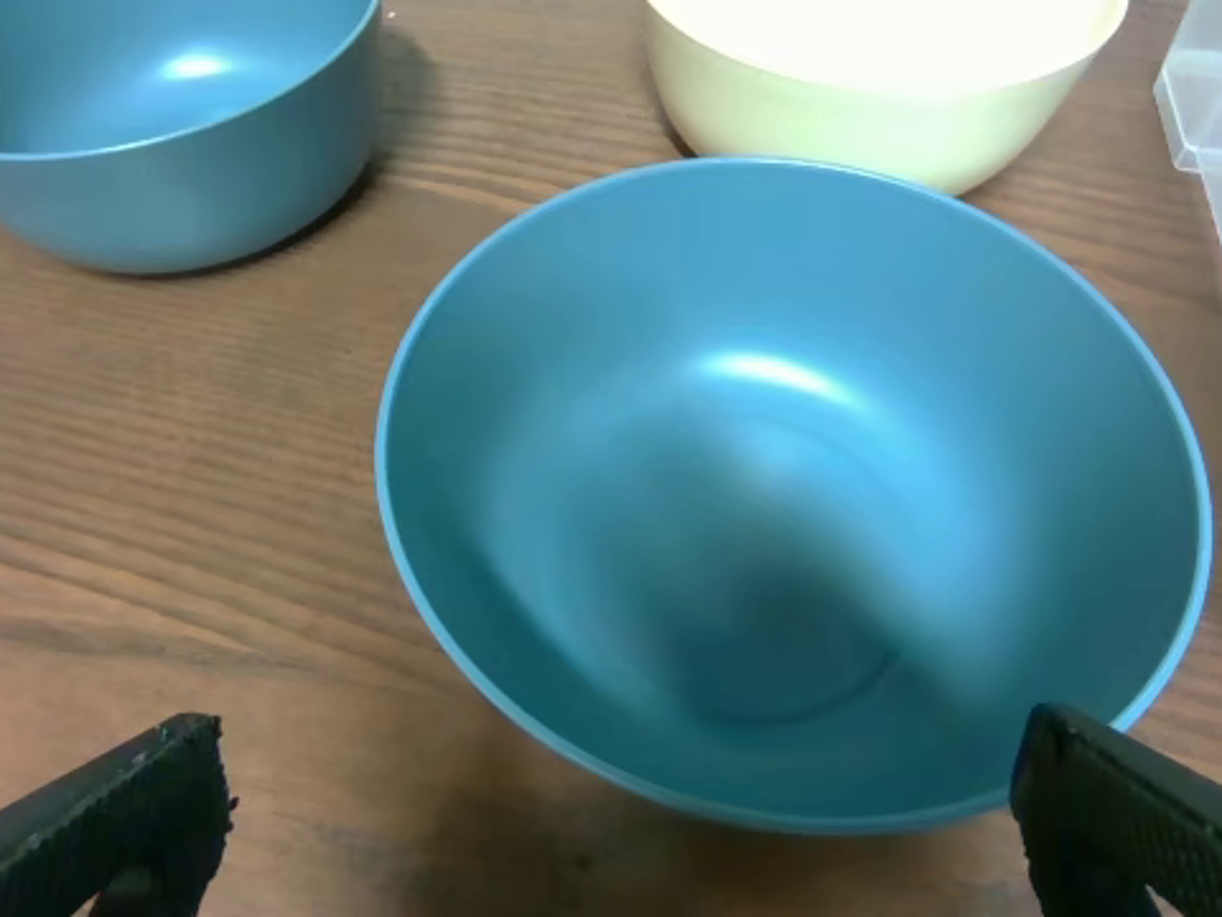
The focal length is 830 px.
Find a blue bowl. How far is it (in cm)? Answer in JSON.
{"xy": [793, 487], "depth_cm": 23.1}
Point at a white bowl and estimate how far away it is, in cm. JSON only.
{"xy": [912, 87], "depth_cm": 23.9}
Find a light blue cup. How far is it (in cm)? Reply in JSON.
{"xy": [182, 77], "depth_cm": 34.8}
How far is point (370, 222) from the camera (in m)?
0.305
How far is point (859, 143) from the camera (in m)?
0.256
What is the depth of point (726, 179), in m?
0.221
